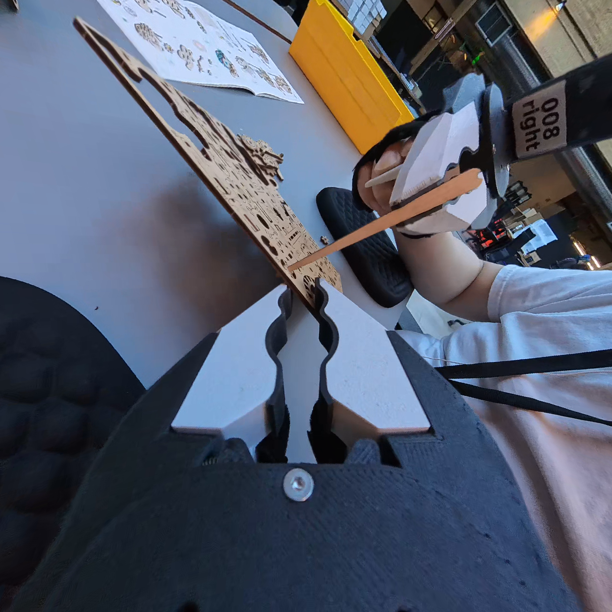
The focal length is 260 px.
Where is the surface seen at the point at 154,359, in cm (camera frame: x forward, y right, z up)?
(13.7, -8.1, -2.8)

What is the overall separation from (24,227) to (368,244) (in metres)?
0.31

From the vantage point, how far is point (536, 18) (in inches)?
186.00

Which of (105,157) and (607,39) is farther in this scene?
(607,39)

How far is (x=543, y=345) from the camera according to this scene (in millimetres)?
278

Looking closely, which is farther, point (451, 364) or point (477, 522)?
point (451, 364)

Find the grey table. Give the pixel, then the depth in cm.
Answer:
(99, 198), 15.5 cm

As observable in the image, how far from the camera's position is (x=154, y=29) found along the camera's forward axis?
0.27 m

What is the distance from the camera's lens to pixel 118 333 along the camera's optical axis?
13.1cm

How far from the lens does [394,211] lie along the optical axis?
0.397 feet

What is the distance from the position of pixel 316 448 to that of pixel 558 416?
21.5 centimetres

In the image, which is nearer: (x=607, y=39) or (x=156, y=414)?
(x=156, y=414)

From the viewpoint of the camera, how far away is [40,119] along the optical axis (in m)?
0.15

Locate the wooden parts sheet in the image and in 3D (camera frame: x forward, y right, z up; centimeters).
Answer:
(238, 185), at (13.9, -3.7, 6.5)

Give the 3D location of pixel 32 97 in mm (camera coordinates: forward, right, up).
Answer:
(155, -165, 126)

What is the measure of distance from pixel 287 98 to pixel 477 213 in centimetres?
41.2

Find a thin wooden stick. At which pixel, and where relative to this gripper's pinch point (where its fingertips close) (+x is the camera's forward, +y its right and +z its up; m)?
(381,222), offset (-0.031, 0.036, 0.025)

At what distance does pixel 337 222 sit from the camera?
1.045 feet

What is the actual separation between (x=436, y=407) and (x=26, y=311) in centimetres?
14.9

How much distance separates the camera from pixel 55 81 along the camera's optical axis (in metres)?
0.17
